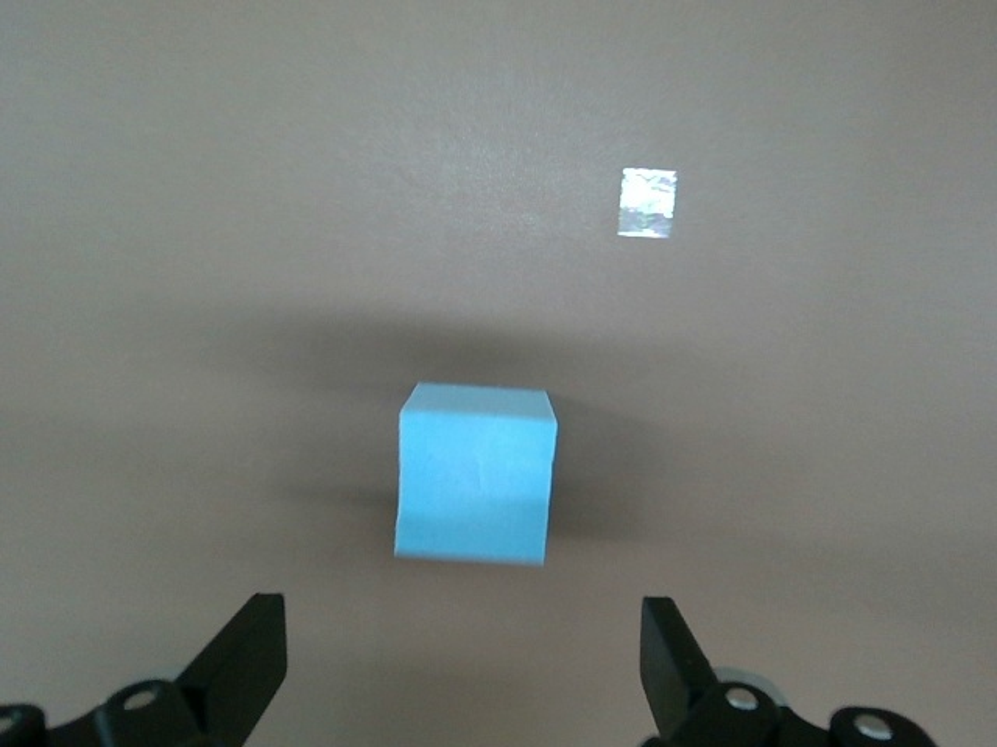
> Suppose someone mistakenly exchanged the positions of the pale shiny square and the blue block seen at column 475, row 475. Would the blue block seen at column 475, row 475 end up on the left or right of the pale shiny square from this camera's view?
right
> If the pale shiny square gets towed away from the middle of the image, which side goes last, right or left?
left
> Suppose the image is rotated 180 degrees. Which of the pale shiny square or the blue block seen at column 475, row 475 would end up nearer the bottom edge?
the pale shiny square
